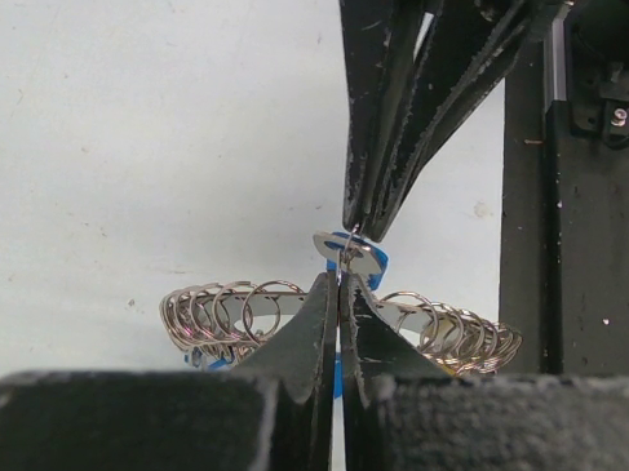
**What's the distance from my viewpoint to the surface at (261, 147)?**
39.8 cm

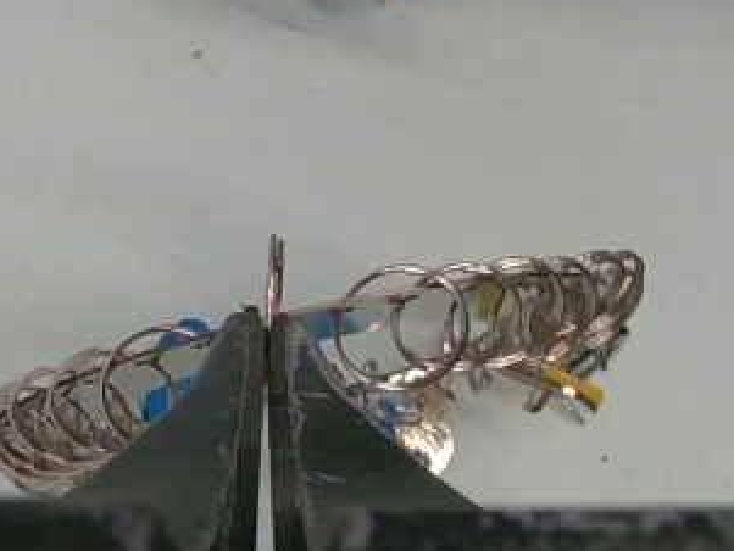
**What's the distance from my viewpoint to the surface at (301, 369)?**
11.9 cm

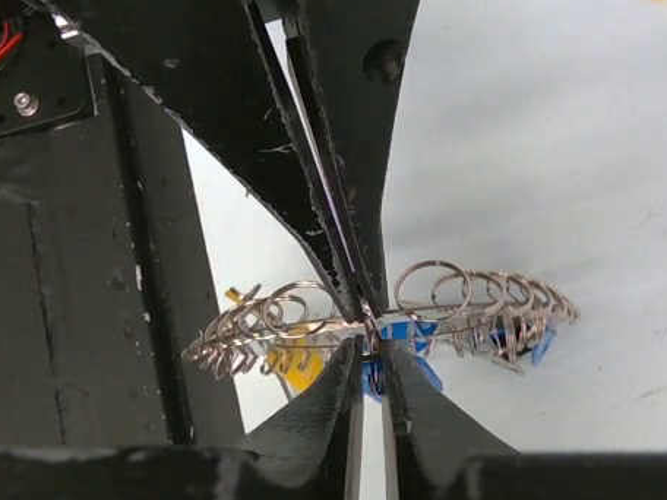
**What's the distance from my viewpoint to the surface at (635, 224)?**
31.8 cm

